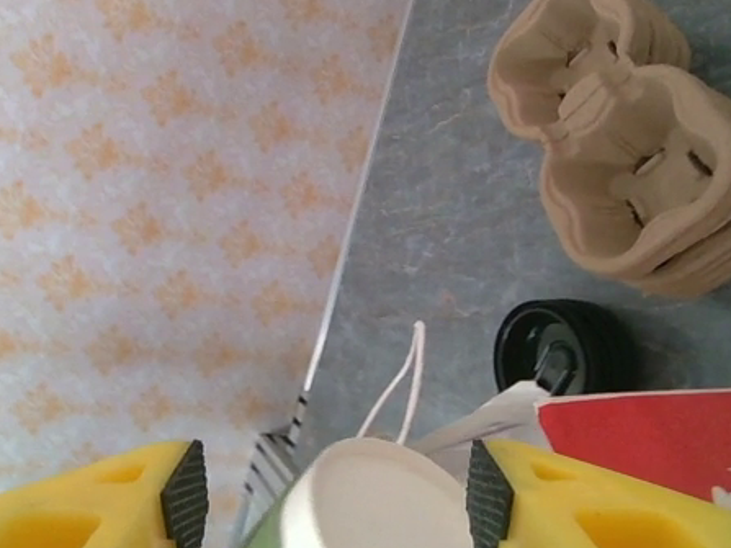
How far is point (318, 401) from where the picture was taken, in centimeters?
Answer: about 76.0 centimeters
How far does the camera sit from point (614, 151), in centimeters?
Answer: about 38.1 centimeters
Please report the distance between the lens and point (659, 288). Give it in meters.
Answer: about 0.362 meters
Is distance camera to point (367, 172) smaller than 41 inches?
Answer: yes
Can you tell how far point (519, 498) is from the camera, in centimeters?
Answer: about 7.4 centimeters
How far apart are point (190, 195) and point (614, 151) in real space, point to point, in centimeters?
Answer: about 46.9 centimeters
